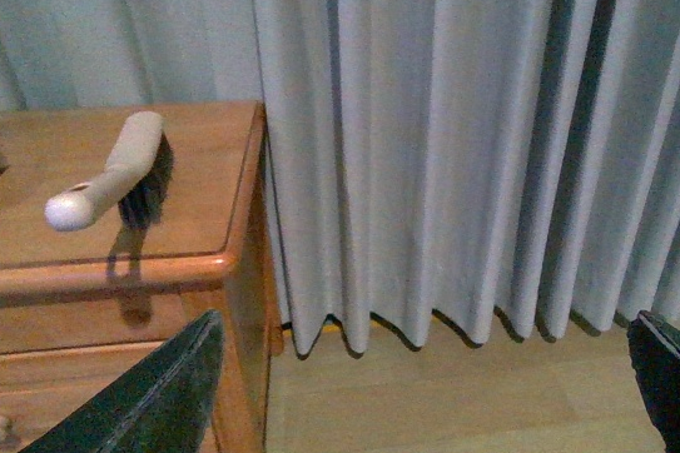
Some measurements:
gripper to the brush at column 113, row 168: go left or go right?
left
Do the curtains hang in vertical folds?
Yes, they do.
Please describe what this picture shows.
A pale-handled brush with dark bristles rests on a wooden cabinet beside long, light grey curtains and a bare floor, with dark gripper fingers visible at the lower edges.
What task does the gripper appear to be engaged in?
The gripper may be approaching the brush on the wooden cabinet to pick it up.
